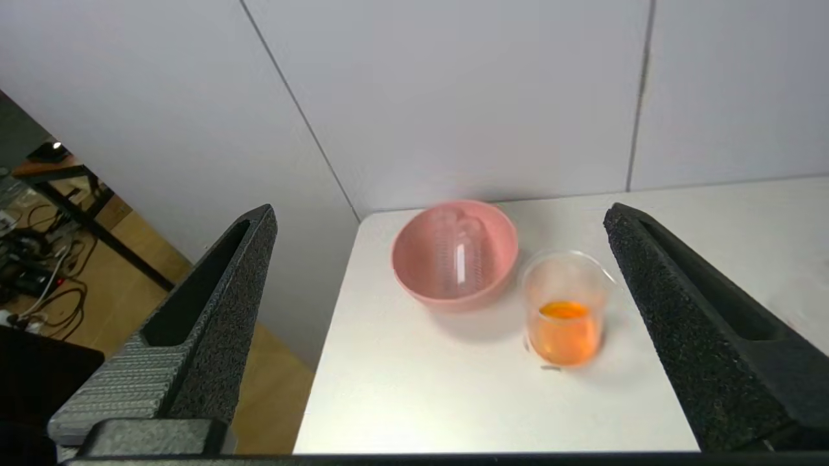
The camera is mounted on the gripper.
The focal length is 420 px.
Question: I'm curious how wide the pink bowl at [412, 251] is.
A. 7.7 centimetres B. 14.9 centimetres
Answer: B

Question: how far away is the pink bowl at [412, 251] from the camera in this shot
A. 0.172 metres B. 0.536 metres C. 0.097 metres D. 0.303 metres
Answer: B

